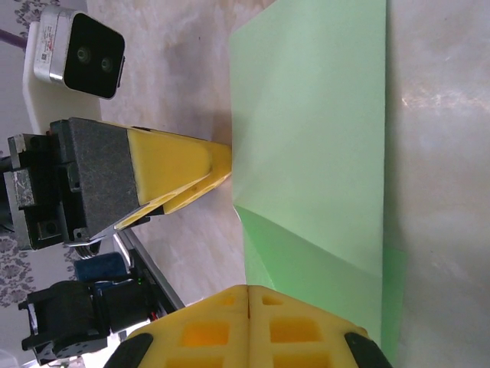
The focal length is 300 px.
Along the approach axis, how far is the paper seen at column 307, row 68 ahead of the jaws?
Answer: 2.8 inches
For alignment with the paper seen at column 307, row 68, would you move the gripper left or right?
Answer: right
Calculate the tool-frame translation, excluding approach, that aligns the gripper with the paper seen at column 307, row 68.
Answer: right: 1.0 inches, then up: 2.4 inches
